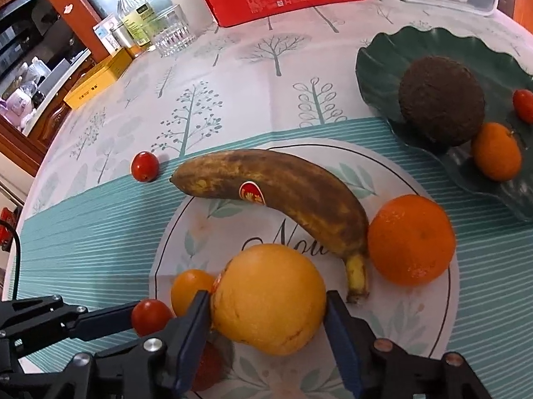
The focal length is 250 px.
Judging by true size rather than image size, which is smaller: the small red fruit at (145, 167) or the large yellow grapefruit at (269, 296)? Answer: small red fruit
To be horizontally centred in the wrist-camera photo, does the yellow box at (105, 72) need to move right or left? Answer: right
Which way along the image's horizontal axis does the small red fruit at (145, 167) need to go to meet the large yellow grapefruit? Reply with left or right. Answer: right
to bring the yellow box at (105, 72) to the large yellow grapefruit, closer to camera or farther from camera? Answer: closer
